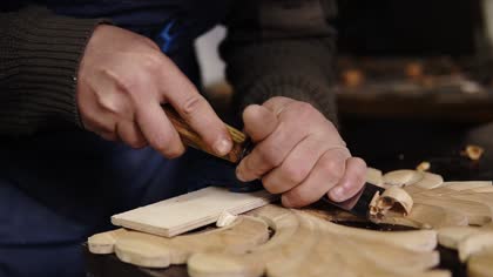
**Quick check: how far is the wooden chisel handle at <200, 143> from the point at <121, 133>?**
~6.3 cm

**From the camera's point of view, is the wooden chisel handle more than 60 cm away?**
yes

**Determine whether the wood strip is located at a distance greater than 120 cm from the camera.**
no

